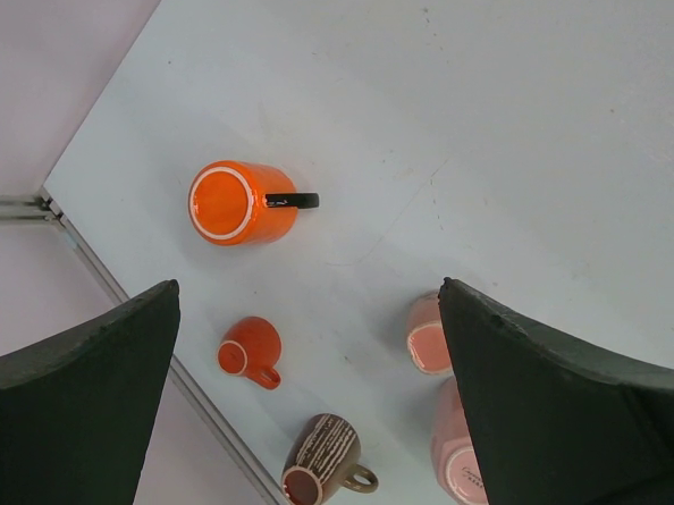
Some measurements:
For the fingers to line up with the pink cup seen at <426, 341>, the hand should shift nine centimetres to the right.
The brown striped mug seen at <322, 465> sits thirty-three centimetres from the gripper's fingertips.
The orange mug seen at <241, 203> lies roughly twenty-eight centimetres from the fingertips.
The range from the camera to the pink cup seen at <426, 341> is thirty-six centimetres.
